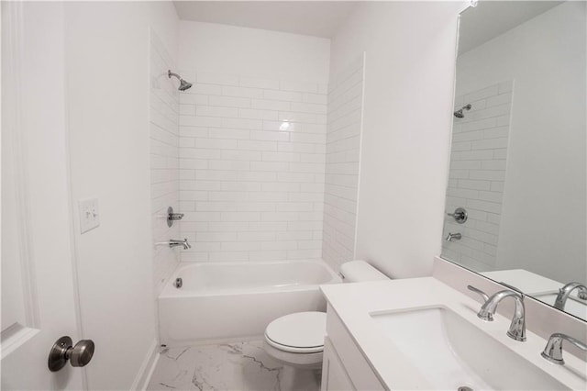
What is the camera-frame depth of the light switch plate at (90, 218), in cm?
93.2
